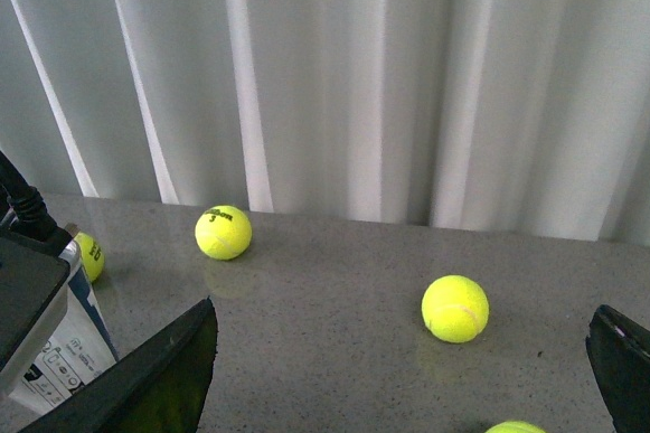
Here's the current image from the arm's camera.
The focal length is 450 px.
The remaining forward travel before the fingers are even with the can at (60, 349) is 8.9 centimeters.
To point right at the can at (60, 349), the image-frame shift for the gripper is down.
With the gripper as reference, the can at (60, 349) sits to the left.
